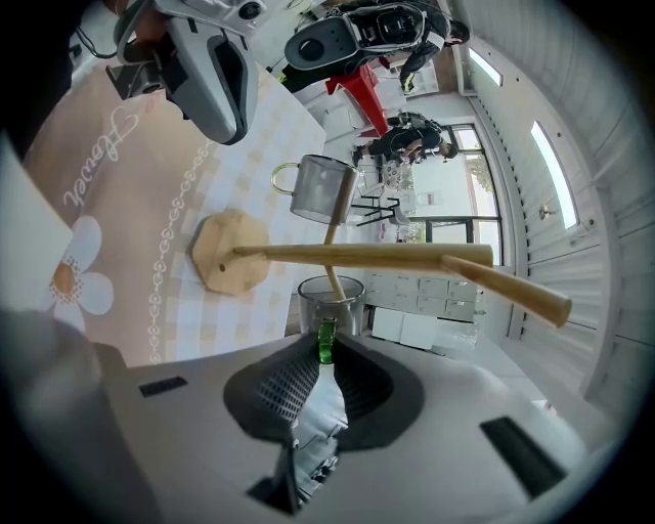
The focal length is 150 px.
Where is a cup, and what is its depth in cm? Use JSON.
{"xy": [321, 195], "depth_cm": 11.8}
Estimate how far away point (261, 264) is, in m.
0.308
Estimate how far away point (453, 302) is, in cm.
190.5
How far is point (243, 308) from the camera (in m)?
0.282
